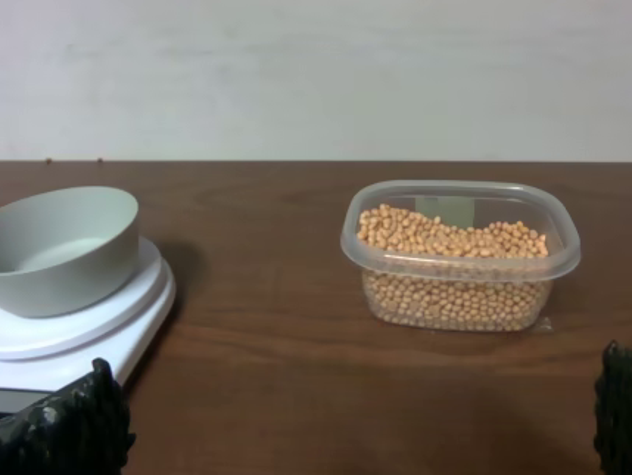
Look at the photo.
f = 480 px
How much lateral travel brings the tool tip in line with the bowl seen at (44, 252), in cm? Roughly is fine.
left 24

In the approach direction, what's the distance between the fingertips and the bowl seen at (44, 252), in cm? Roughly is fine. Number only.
26

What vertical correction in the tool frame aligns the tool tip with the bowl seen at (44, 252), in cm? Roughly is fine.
down 10

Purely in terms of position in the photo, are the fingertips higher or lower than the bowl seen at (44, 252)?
lower

